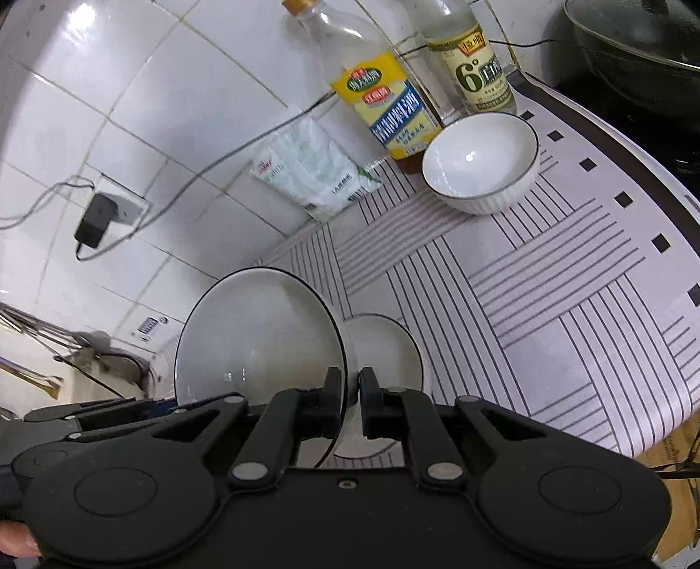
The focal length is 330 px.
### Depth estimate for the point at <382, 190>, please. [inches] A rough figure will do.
I'd say 16 inches.

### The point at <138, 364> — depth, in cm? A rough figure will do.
Somewhere near 66 centimeters.

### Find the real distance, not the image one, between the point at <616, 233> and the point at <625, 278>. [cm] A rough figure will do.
Approximately 4 centimeters.

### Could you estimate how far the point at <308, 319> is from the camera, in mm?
Somewhere near 166 millimeters.

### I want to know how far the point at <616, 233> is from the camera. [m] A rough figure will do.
About 0.22 meters from the camera.

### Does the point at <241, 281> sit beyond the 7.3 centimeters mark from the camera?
Yes.

